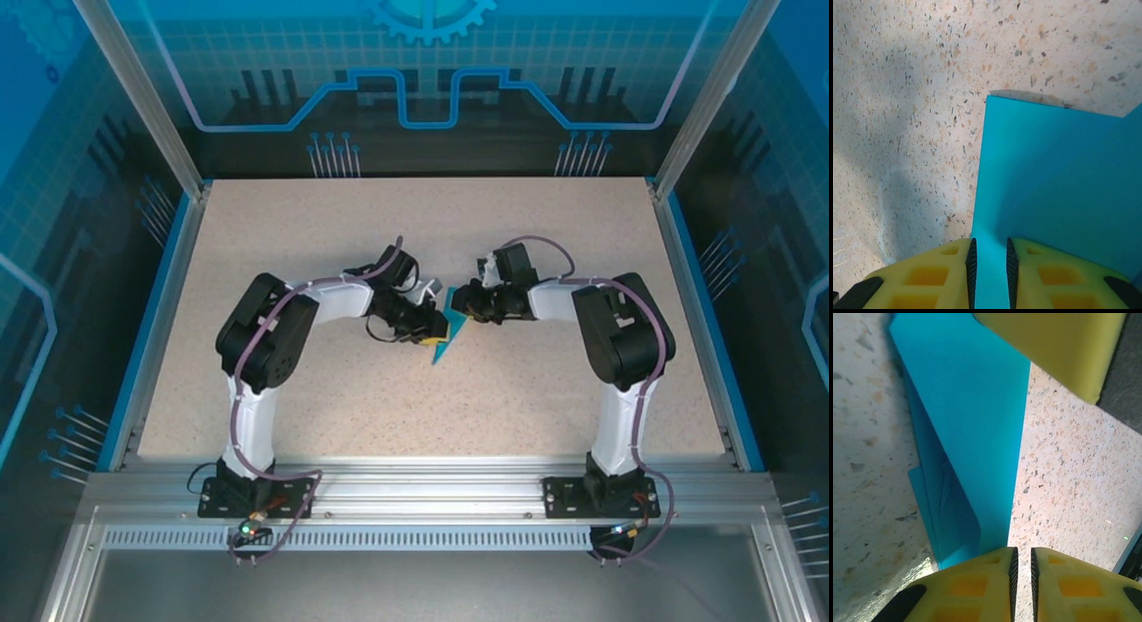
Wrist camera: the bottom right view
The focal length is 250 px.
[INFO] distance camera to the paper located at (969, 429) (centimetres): 8
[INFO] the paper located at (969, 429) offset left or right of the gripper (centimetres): 2 left
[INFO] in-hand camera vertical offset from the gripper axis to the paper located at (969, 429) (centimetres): 5 up
